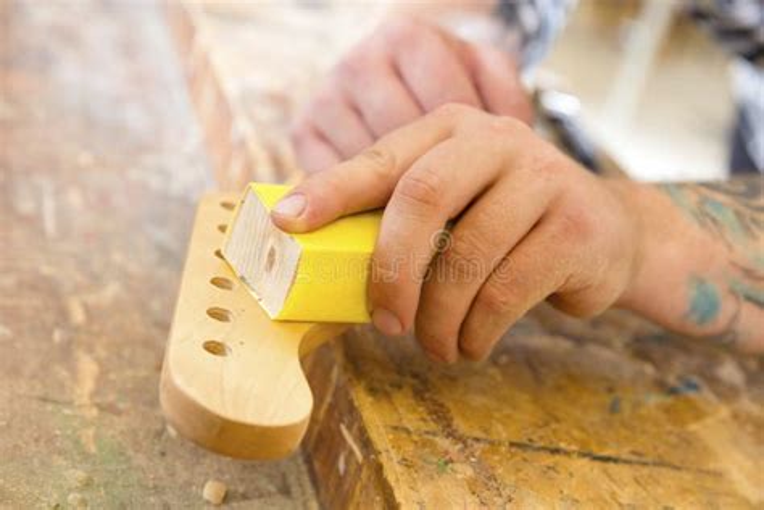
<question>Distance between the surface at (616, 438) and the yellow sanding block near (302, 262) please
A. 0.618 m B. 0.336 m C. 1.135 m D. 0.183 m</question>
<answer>D.</answer>
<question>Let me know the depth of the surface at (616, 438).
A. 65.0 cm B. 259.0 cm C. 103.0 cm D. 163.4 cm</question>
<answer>A.</answer>
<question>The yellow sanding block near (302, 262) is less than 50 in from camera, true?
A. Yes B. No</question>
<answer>A.</answer>
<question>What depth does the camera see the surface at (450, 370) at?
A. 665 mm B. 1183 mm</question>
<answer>A.</answer>
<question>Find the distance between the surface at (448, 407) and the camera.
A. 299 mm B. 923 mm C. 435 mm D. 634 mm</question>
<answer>D.</answer>
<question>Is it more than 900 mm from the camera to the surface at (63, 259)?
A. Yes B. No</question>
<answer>B.</answer>
